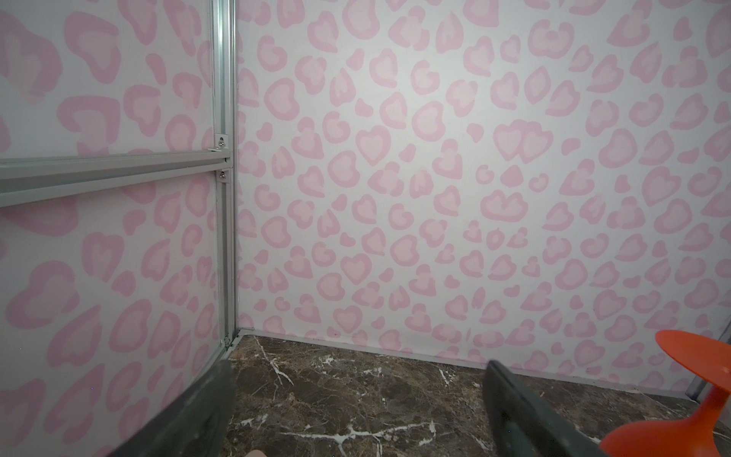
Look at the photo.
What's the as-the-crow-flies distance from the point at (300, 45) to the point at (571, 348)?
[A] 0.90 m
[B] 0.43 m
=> A
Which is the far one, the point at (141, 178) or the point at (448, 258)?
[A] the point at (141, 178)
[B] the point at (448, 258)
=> B
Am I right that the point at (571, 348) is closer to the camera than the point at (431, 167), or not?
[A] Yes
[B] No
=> B
